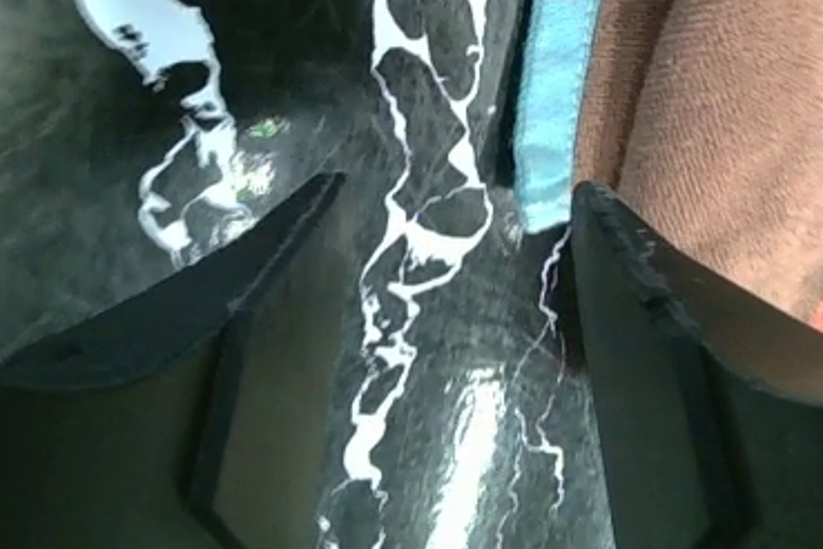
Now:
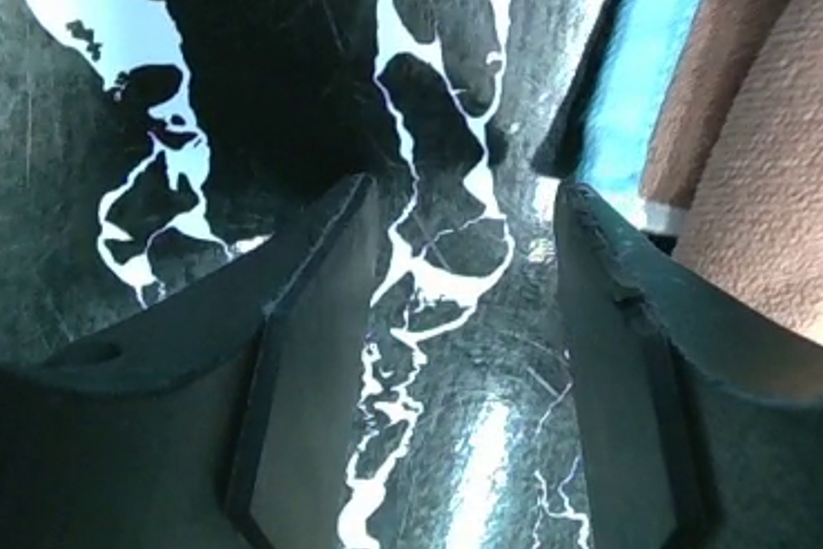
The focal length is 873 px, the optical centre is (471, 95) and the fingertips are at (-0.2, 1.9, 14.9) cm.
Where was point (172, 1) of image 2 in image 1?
[206, 7]
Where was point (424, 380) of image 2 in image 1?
[418, 328]
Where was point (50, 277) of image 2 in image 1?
[103, 240]
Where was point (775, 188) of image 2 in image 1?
[679, 165]
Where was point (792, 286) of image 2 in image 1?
[704, 246]
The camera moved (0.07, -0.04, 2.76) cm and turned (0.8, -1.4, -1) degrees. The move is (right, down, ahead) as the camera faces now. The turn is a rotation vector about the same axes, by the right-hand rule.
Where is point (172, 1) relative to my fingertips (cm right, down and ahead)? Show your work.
In image 1: (206, 7)
Lens distortion: small
With the camera's turn undone = (206, 7) rotated by (-0.8, 1.4, 1) degrees = (231, 15)
Shift in x = 231 - 172 = 59 px
Pixels from centre = 231 - 471 = -240 px
Depth = (focal length · move right - pixels from centre · move ahead) / shift = (873 · 0.07 - (-240) · 2.76) / 59 = (61.11 - (-662.4)) / 59 = 723.51 / 59 = 12.3 cm
Right of the camera = (x - centre x) · depth / focal length = (172 - 471) · 12.3 / 873 = -4.2 cm
Down from the camera = (y - centre y) · depth / focal length = (1 - 95) · 12.3 / 873 = -1.3 cm
Offset = (right, down, depth) - fingertips = (-4.2, -1.3, 12.3) - (-0.2, 1.9, 14.9) = (-4.0, -3.2, -2.6) cm
If I closed now, would that point be between the fingertips? no
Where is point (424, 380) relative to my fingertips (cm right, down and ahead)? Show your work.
In image 1: (418, 328)
Lens distortion: small
With the camera's turn undone = (418, 328) rotated by (-0.8, 1.4, 1) degrees = (435, 340)
Shift in y = 340 - 380 = -40 px
Pixels from centre = 340 - 95 = 245 px
Depth = (focal length · move down - pixels from centre · move ahead) / shift = (873 · (-0.04) - 245 · 2.76) / (-40) = (-34.92 - 676.2) / (-40) = -711.12 / (-40) = 17.8 cm
Right of the camera = (x - centre x) · depth / focal length = (424 - 471) · 17.8 / 873 = -1.0 cm
Down from the camera = (y - centre y) · depth / focal length = (380 - 95) · 17.8 / 873 = 5.8 cm
Offset = (right, down, depth) - fingertips = (-1.0, 5.8, 17.8) - (-0.2, 1.9, 14.9) = (-0.8, 3.9, 2.9) cm
If I closed now, would that point be between the fingertips? no
